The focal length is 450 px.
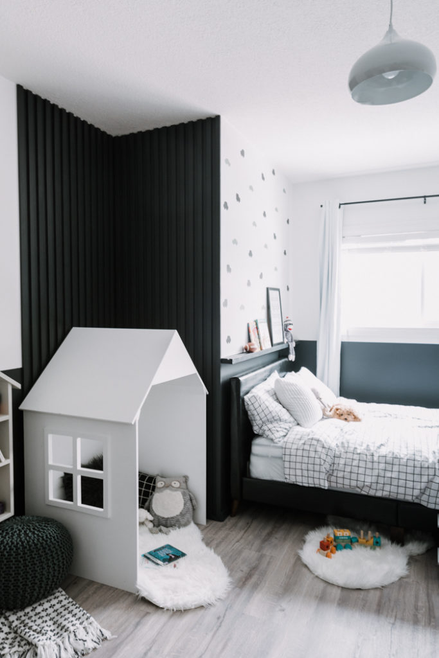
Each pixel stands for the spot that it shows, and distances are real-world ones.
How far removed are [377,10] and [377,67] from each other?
0.71 meters

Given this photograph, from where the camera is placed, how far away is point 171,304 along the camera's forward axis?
3.11 metres

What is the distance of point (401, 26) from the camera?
2002 millimetres

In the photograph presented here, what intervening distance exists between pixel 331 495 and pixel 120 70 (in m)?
2.64

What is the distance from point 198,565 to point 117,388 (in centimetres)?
103

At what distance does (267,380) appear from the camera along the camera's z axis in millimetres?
3406

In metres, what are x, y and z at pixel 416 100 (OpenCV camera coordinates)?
(1.18, -1.36, 2.69)

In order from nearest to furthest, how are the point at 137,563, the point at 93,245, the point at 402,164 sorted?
the point at 137,563
the point at 93,245
the point at 402,164

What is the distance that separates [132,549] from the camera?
2168 millimetres

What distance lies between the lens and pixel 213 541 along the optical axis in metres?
2.70

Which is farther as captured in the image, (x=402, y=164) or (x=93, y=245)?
(x=402, y=164)

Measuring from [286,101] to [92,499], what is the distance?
8.49 feet

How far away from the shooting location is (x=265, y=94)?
2.62m

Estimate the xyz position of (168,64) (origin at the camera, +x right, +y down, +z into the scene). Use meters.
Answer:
(-0.26, -1.34, 2.29)

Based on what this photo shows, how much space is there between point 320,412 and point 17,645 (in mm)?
2182

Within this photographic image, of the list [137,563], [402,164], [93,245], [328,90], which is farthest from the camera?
[402,164]

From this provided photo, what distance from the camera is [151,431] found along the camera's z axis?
303 centimetres

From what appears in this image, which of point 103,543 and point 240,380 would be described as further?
point 240,380

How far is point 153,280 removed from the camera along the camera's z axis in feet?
10.4

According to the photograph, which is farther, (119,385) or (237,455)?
(237,455)

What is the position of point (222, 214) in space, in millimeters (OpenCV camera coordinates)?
(17, -749, 2969)

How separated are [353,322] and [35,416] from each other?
2.98 meters

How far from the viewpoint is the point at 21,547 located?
6.59ft
